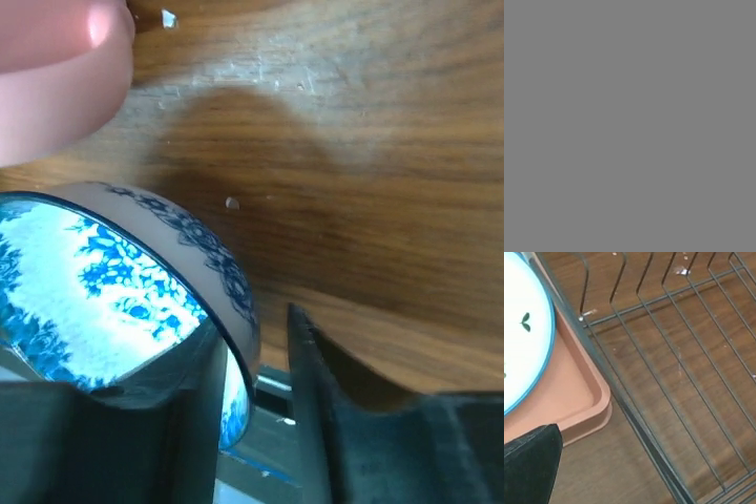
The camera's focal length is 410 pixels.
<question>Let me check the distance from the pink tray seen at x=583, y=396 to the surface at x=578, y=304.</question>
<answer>Roughly 104mm</answer>
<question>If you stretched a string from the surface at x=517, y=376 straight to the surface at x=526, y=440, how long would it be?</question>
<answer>Roughly 228mm</answer>
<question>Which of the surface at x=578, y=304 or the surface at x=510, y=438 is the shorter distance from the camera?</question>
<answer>The surface at x=510, y=438</answer>
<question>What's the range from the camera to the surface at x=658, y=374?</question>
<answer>Roughly 408mm</answer>
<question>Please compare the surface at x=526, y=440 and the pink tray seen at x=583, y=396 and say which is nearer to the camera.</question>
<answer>The surface at x=526, y=440</answer>
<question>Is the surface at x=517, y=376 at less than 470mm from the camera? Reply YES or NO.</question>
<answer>YES</answer>
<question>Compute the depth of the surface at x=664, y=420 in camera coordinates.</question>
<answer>Roughly 391mm</answer>
